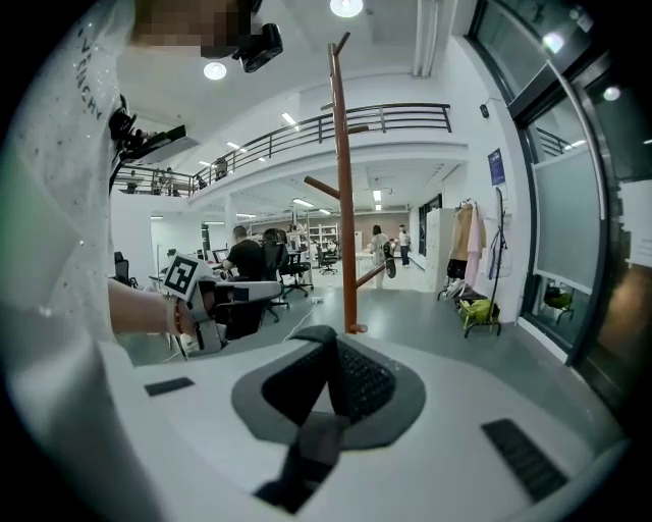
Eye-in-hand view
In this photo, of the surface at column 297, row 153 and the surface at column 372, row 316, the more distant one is the surface at column 297, row 153.
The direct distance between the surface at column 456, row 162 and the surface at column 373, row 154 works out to 167 centimeters.
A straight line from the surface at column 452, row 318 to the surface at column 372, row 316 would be 116 centimeters long.
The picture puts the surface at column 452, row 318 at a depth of 172 centimeters.
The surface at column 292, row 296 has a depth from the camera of 300 centimeters.
